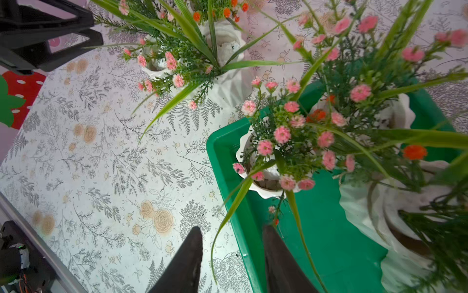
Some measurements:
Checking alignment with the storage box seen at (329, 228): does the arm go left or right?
Pretty sure it's right.

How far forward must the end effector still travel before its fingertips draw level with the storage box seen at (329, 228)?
Around 92 mm forward.

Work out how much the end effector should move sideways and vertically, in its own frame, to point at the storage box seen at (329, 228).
It's 133 mm right and 109 mm down.

